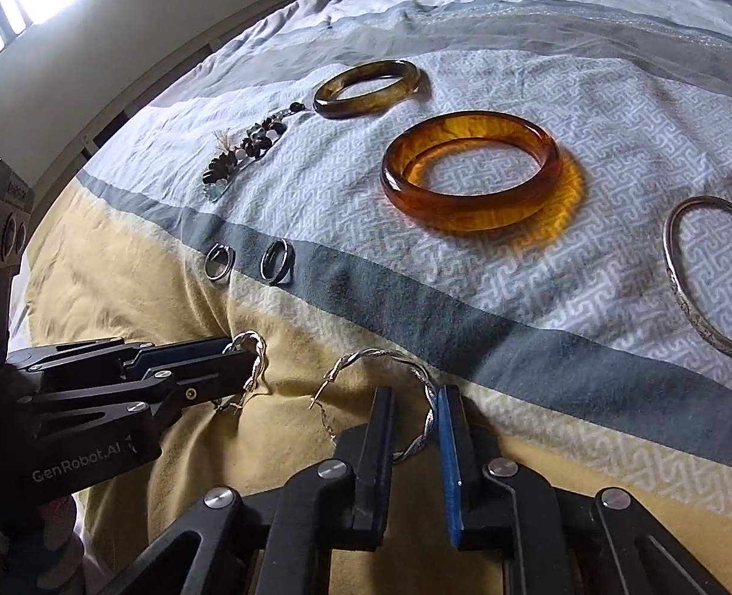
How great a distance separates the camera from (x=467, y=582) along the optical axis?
6.8 cm

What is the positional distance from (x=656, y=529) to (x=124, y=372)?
0.626ft

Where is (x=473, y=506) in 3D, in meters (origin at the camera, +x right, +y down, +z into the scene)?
(0.020, 0.042, 0.063)

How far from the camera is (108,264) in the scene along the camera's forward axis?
245 millimetres

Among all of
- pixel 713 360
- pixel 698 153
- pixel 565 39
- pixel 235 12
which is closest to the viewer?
pixel 713 360

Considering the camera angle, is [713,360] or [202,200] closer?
[713,360]

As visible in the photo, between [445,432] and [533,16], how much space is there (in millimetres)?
378

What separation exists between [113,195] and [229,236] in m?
0.298

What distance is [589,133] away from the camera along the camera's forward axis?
13.2 centimetres

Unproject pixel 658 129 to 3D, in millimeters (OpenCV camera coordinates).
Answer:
(133, -81, 118)

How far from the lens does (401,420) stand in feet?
0.339

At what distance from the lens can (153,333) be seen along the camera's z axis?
0.167 m

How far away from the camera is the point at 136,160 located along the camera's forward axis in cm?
38.7

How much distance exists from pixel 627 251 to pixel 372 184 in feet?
0.351

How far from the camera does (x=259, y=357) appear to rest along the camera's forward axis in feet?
0.421

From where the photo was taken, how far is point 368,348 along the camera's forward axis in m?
0.113

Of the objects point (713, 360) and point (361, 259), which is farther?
point (361, 259)

